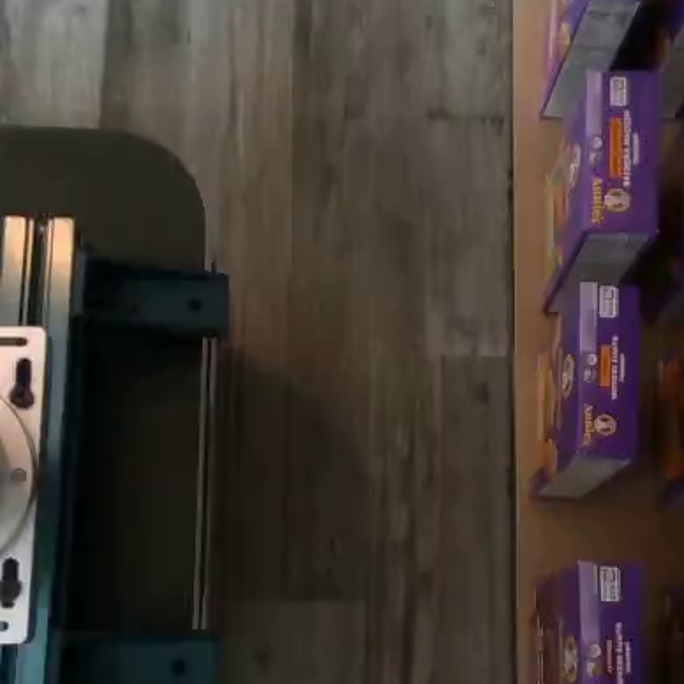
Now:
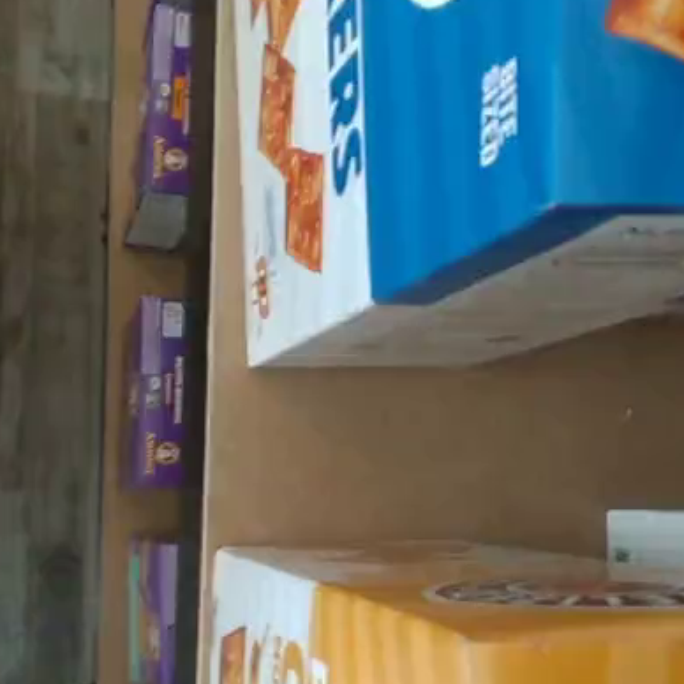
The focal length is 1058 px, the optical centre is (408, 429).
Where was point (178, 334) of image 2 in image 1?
[617, 600]
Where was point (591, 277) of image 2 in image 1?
out of view
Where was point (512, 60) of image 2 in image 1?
out of view
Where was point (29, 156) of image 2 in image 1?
[436, 415]
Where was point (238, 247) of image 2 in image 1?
out of view
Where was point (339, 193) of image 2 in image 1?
out of view
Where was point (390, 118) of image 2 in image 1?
out of view
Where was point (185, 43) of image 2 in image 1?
[610, 315]
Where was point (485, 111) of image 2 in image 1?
out of view
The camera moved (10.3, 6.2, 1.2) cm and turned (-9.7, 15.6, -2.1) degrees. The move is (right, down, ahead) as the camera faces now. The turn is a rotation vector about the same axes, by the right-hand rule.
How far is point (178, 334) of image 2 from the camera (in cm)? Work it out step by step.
In image 1: (617, 600)
Lens distortion: small
With the camera's turn undone = (617, 600) rotated by (9.7, -15.6, 2.1) degrees = (322, 419)
Parallax in x = 322 - 178 = 144 px
Pixels from centre = 322 - 408 = -86 px
Depth = (focal length * move right - pixels from centre * move ahead) / parallax = (1058 * 10.3 - (-86) * 1.2) / 144 = (10897.4 - (-103.2)) / 144 = 11000.6 / 144 = 76.4 cm
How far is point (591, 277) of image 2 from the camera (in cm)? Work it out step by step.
In image 1: out of view, so can't triangulate
Depth by eye: about 18.4 cm
